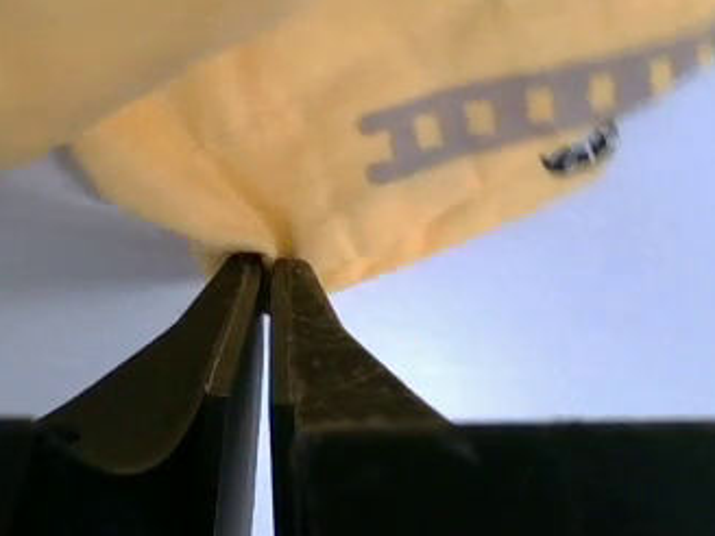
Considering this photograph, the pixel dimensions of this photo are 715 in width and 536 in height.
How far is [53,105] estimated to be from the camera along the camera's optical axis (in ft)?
0.48

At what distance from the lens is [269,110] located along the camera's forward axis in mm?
159

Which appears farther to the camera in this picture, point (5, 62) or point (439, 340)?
point (439, 340)

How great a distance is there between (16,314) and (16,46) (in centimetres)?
5.1

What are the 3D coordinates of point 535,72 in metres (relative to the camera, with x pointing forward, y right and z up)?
(0.173, 0.036, 0.040)

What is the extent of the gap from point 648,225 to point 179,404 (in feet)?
0.45

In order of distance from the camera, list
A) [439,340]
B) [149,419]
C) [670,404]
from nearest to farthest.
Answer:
[149,419] < [439,340] < [670,404]

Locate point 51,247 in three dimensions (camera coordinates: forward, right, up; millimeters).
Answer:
(158, -58, 4)

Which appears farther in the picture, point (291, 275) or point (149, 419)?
point (291, 275)

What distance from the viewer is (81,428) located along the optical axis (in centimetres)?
7.6

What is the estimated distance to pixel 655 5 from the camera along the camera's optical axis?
0.576ft

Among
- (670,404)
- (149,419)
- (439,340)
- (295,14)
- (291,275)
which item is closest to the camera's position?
(149,419)

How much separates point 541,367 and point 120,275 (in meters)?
0.09

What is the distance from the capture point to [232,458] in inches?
3.79

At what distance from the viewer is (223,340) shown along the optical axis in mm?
103

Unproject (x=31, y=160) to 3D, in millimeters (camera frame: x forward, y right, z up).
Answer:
(152, -60, 20)

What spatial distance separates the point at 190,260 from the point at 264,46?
0.143 feet

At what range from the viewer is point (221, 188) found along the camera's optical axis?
0.16m

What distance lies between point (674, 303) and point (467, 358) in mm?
51

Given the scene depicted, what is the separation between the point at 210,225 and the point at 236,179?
1.0cm

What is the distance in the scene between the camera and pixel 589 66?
6.93 inches

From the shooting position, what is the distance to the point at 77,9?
0.14 metres

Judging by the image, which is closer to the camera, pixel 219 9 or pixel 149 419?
pixel 149 419
